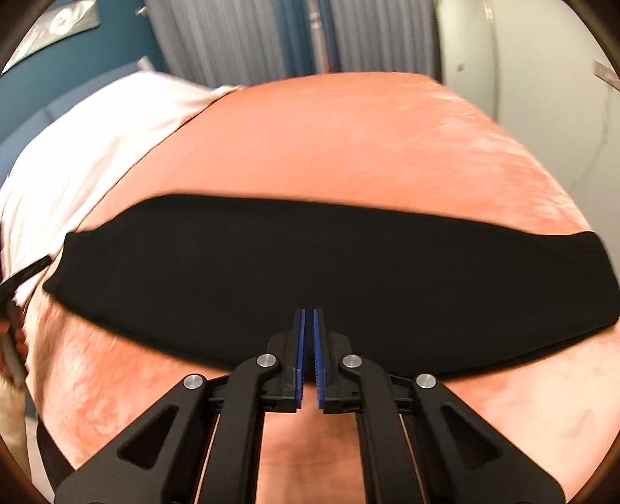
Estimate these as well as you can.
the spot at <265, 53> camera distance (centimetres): 143
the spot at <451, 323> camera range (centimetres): 15
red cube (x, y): Not in view.
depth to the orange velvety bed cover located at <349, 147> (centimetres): 36
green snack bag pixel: Green snack bag not visible.
